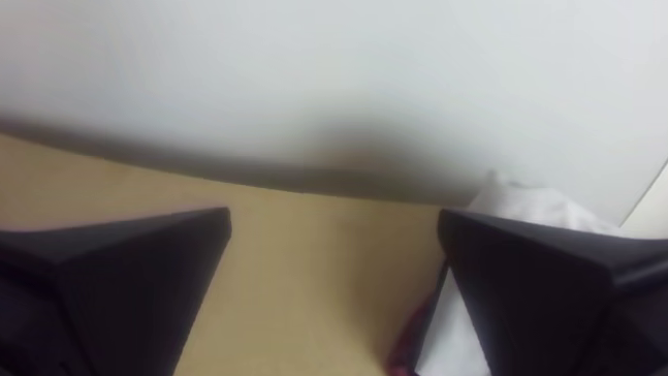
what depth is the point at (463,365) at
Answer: About 22.0 centimeters.
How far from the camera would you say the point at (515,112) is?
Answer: That's 44.1 centimeters.
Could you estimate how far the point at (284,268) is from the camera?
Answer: Roughly 34.8 centimeters from the viewpoint.
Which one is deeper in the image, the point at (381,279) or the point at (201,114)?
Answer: The point at (201,114) is further away.
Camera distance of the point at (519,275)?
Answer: The point at (519,275) sits about 6.8 centimeters away.
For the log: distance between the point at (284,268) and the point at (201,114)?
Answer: Straight line: 28.5 centimeters.
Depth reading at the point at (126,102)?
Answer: I'd estimate 49.9 centimeters.
